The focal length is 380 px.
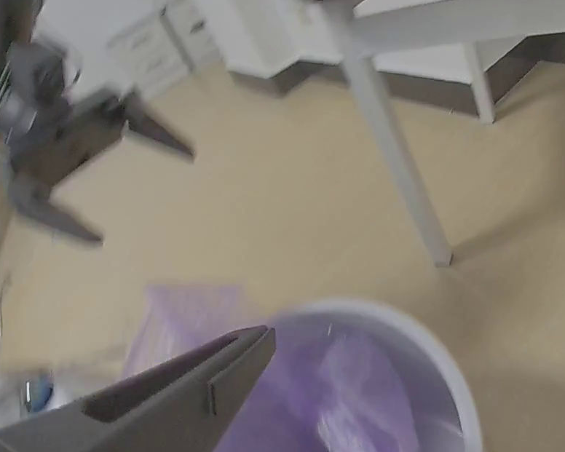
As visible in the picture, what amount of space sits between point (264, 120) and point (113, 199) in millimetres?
649

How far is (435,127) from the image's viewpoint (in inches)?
30.66

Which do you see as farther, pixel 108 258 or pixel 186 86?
pixel 186 86

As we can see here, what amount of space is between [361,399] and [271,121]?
108.3cm

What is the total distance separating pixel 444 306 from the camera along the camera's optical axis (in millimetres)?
497

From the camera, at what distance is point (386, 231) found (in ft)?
2.138

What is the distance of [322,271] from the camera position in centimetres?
67.5

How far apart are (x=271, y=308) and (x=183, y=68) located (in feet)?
7.479

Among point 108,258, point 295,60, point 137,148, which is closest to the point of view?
point 108,258

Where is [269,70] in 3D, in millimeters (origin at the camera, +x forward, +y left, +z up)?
(1307, 71, 539)

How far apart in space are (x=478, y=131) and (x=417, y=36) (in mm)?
499

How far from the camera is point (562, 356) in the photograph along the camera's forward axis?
35.6 centimetres

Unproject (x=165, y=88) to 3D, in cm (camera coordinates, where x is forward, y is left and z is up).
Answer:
(253.9, 82.6, 86.9)

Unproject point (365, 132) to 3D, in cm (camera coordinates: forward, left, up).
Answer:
(91.9, -20.0, 23.4)

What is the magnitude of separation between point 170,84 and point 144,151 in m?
1.046

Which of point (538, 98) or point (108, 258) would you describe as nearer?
point (538, 98)

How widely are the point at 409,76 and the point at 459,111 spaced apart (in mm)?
160

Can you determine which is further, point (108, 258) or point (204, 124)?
point (204, 124)

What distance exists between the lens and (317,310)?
0.311 metres

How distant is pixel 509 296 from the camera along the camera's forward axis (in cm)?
44.4

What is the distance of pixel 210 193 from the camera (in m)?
1.097

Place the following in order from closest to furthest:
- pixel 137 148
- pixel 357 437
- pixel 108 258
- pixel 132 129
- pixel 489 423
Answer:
pixel 357 437
pixel 132 129
pixel 489 423
pixel 108 258
pixel 137 148

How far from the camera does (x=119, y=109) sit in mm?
307
